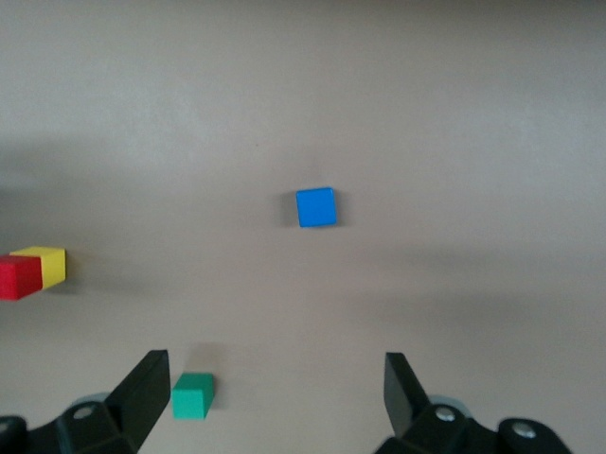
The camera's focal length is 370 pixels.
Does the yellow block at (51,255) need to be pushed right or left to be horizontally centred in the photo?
right
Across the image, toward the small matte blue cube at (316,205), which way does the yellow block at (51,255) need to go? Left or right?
right
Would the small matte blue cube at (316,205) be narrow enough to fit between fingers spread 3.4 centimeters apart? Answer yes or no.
no
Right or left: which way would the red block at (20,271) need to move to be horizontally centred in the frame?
right
